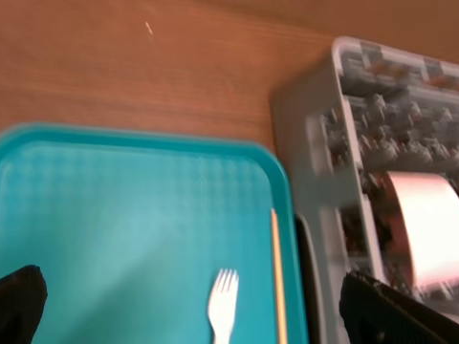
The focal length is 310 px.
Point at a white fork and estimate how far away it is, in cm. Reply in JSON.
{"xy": [224, 294], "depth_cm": 30.3}
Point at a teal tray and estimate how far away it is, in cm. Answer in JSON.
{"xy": [126, 209], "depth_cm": 29.7}
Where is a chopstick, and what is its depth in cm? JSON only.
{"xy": [279, 282], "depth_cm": 32.6}
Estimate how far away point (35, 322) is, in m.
0.091
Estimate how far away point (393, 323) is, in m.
0.071
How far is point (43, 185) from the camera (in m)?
0.278
